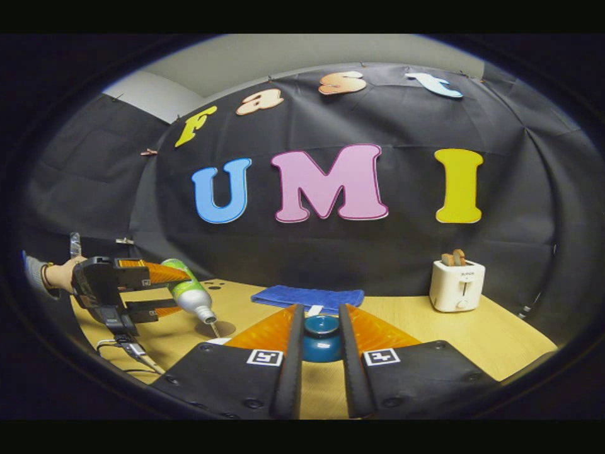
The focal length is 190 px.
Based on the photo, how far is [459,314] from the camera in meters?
0.285

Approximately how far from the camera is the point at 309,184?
1.899 ft

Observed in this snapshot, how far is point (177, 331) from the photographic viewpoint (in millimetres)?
305

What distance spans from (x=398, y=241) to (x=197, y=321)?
61.6 centimetres

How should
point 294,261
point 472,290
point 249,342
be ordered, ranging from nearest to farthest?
point 249,342 → point 472,290 → point 294,261

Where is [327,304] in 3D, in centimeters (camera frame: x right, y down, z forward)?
(6.8, 25.0, 50.4)

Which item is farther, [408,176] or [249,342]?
[408,176]

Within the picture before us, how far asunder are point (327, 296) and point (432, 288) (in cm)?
32.7

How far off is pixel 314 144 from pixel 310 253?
0.399m

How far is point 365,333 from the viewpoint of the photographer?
8.8 cm

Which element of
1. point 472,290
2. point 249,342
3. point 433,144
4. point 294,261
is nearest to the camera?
point 249,342

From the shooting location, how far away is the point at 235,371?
4.8cm

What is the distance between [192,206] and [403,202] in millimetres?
859

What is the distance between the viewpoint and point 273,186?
62.5cm

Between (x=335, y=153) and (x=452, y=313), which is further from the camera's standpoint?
(x=335, y=153)

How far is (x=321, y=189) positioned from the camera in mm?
566

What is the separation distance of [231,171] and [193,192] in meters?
0.259

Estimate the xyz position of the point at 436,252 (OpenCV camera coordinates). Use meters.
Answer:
(0.387, 0.076, 0.447)

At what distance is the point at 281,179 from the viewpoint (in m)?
0.610

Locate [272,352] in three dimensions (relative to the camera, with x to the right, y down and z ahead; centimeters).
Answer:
(-1.5, 6.3, 6.7)

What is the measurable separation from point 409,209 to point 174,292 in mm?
595

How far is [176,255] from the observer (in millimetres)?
791

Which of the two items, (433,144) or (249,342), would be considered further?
(433,144)
